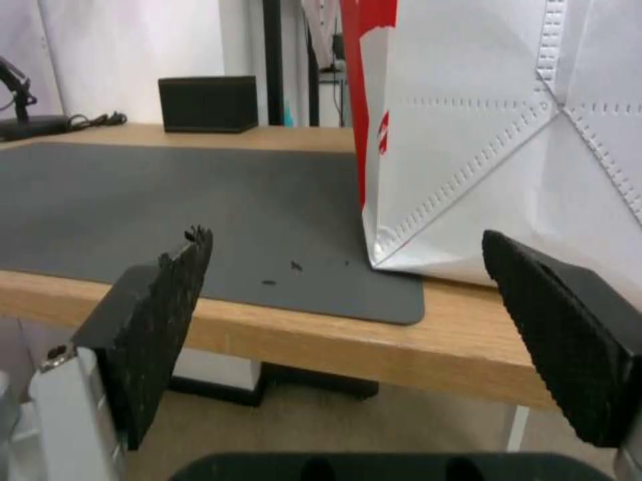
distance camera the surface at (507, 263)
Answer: 0.111 meters
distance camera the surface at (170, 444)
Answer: 1.084 meters
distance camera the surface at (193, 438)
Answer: 1.098 meters
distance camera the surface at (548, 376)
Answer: 0.093 meters
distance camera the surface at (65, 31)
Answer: 0.910 meters
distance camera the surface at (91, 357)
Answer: 0.069 meters
